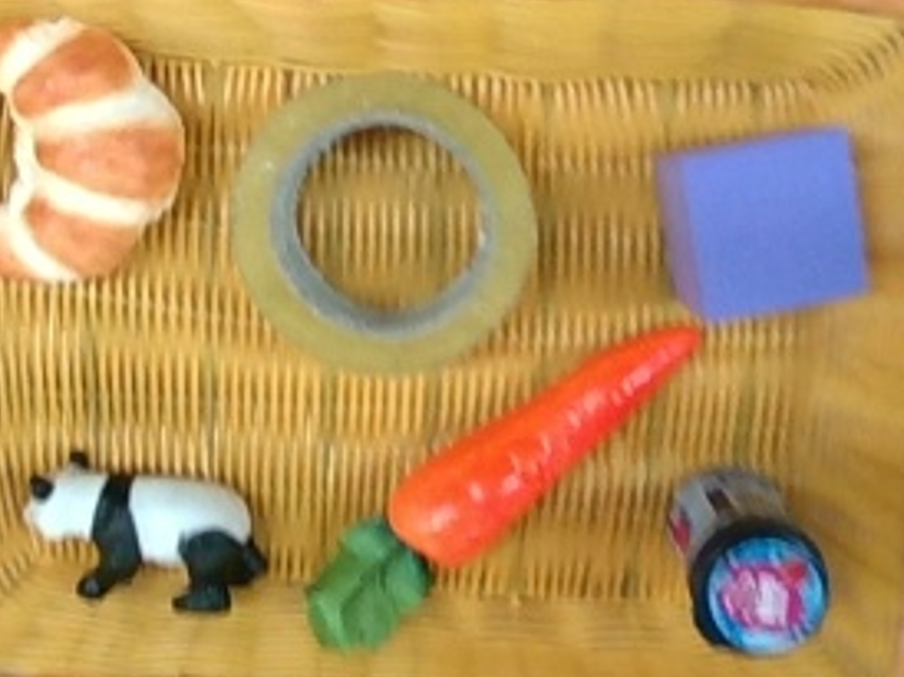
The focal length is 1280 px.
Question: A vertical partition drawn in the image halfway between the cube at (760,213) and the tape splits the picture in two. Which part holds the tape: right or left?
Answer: left

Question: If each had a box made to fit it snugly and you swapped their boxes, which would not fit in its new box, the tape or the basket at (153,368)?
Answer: the basket

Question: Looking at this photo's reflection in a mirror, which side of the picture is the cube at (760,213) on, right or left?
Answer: left

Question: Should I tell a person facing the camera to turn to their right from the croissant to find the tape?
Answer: no

